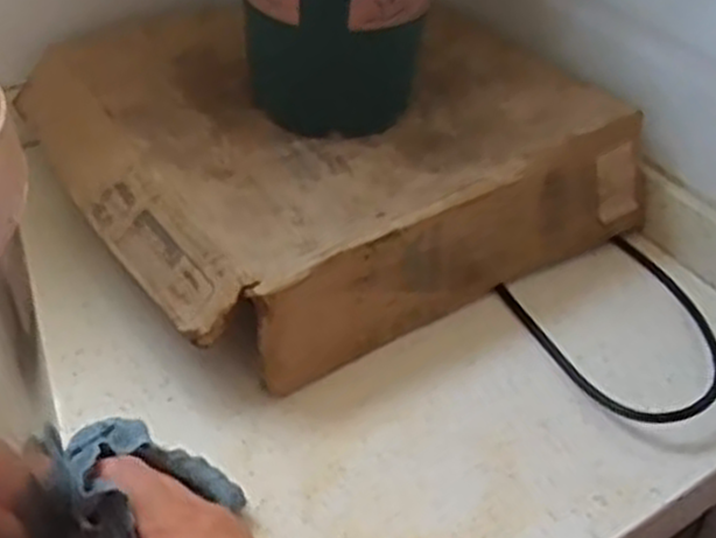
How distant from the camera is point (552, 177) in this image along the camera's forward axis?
651 millimetres

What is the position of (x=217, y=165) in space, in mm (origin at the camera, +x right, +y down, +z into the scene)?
(-103, -76, 644)

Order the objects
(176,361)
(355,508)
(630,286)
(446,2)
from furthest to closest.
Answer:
(446,2), (630,286), (176,361), (355,508)

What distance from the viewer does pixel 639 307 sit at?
67.7 cm

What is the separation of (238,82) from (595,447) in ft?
1.27

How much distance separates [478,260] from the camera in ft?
2.12

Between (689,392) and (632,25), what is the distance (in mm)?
283

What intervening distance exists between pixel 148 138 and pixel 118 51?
11.5 centimetres

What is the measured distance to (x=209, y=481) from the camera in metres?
0.50

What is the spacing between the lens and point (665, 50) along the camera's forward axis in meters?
0.68

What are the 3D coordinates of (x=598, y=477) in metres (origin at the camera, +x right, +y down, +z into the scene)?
(0.145, 0.124, 0.563)

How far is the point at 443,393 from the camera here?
0.60 m

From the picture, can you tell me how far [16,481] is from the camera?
0.40m

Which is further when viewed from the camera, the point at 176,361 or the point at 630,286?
the point at 630,286

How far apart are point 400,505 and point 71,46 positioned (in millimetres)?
446

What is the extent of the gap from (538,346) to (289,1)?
0.971 ft

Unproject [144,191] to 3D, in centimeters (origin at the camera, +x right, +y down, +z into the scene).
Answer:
(-14.8, -5.4, 61.0)

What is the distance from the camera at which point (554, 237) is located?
67.5cm

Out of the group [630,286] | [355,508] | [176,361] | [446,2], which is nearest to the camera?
[355,508]

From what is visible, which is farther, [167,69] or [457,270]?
[167,69]

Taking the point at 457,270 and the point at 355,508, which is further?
the point at 457,270

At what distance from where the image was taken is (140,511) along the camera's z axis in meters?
0.43

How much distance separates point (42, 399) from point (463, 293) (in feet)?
1.10
